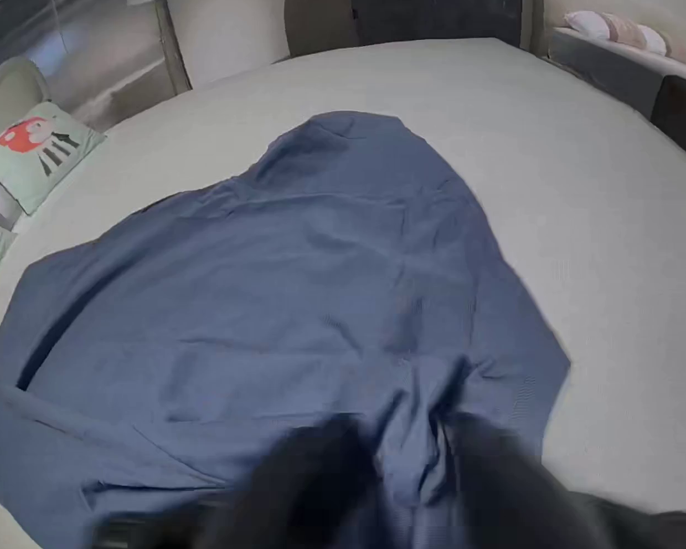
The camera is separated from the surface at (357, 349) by 14.4 centimeters.
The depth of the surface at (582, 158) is 24.7 centimeters.
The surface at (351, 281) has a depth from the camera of 19.5 centimeters.
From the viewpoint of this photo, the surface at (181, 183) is 36.6 centimeters away.
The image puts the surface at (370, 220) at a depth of 22.8 centimeters.
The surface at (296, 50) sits 144.4 centimeters from the camera.
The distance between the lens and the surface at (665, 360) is 10.9 centimeters.
